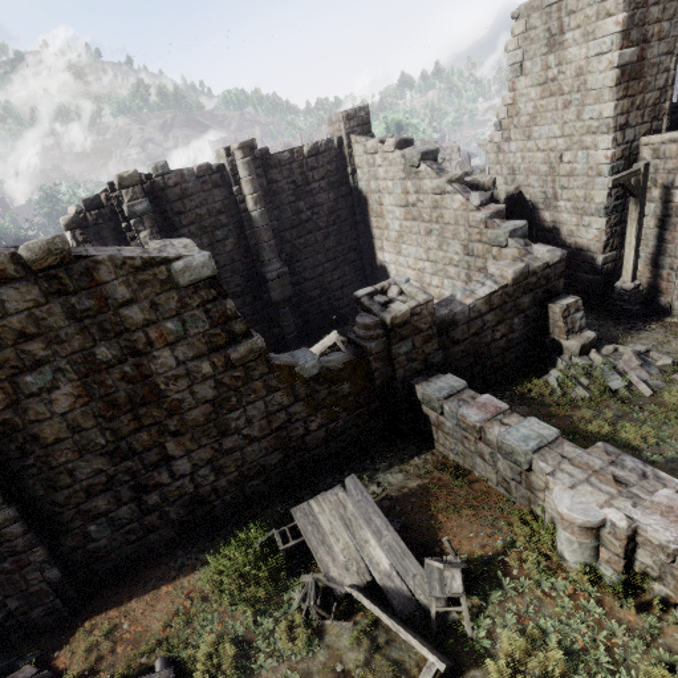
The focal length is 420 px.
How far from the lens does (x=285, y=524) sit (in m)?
8.97

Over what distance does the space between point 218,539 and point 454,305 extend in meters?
7.96

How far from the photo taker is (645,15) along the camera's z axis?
41.9 feet

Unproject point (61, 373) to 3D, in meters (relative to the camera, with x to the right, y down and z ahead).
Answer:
(-4.83, 0.60, 7.05)

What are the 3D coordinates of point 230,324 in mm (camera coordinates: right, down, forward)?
(-2163, -275, 8264)

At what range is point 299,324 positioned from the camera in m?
19.2

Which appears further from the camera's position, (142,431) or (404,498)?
(404,498)

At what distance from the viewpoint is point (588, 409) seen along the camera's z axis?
10.5 m

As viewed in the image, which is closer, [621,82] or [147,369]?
[147,369]

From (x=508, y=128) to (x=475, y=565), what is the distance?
644 inches

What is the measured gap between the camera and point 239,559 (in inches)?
301

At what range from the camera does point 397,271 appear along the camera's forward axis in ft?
59.7

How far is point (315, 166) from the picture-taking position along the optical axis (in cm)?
1775

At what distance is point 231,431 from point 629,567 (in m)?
7.21

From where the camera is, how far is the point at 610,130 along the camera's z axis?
45.1 feet

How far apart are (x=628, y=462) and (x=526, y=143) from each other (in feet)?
45.5

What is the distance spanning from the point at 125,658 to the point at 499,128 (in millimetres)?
20299

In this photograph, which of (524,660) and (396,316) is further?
(396,316)

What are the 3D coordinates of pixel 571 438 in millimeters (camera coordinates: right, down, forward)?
(5117, 2233, 9670)

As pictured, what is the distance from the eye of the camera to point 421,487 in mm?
9235

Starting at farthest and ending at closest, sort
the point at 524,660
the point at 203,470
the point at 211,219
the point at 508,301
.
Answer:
the point at 211,219 → the point at 508,301 → the point at 203,470 → the point at 524,660

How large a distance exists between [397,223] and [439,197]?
276 centimetres

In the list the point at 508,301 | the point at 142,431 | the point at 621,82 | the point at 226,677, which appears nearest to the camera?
the point at 226,677
